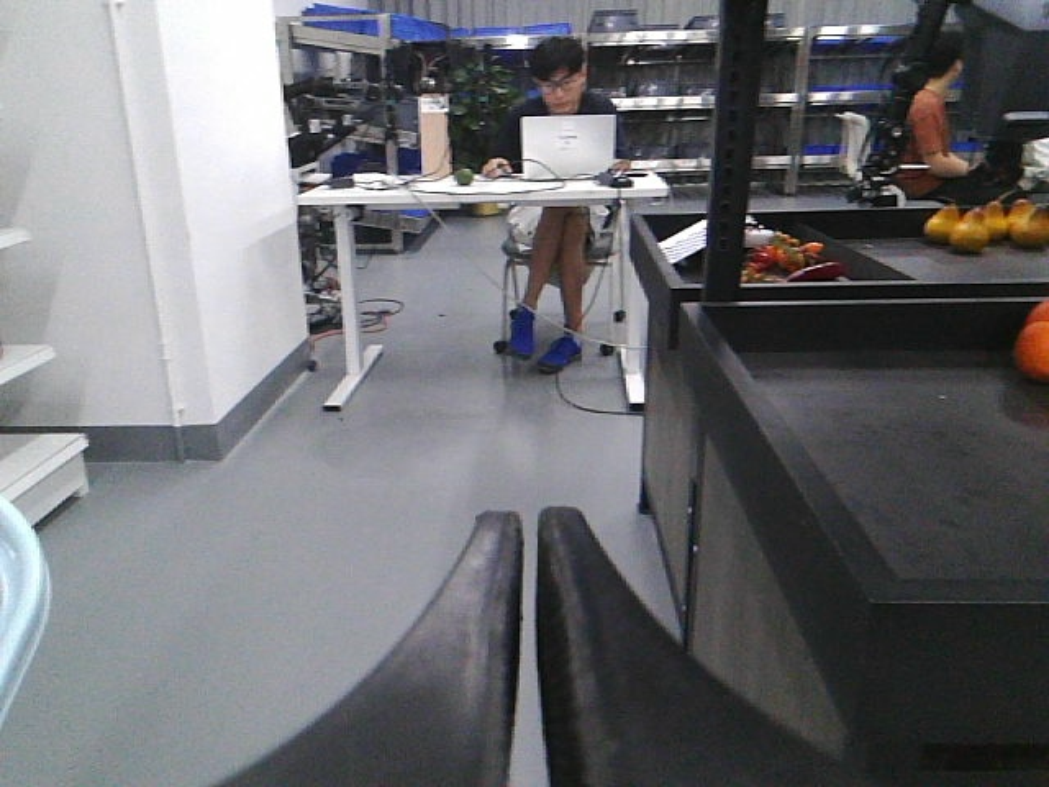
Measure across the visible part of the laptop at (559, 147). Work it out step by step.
Real size ≈ 32.6 cm
Edge pixels: (522, 147), (615, 147)
Apparent size = 615 - 522 = 93 px
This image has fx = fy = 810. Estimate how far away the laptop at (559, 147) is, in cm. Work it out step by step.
Distance = focal length * real size / apparent size = 810 * 32.6 / 93 = 283.9 cm
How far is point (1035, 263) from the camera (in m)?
1.650
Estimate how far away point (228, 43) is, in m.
2.615
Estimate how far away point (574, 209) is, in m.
3.136
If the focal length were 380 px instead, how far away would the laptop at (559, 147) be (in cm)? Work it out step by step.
Distance = focal length * real size / apparent size = 380 * 32.6 / 93 = 133.2 cm
